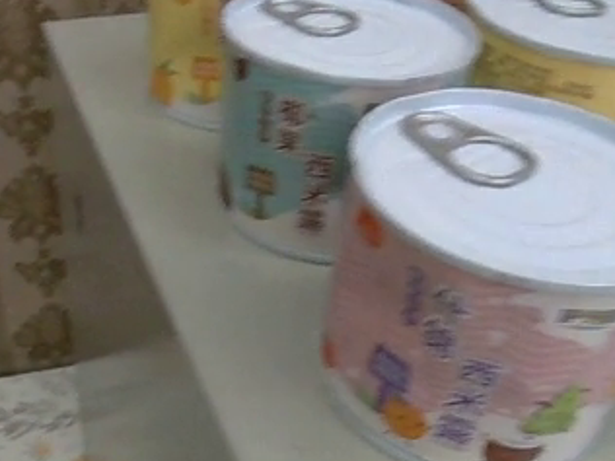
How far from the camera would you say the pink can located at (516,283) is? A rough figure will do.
14 cm
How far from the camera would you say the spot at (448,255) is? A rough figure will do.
15 cm
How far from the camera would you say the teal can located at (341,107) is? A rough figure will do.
21 cm
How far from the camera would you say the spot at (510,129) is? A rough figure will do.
19 cm
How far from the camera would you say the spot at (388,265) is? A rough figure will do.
16 cm
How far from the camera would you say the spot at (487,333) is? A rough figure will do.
15 cm
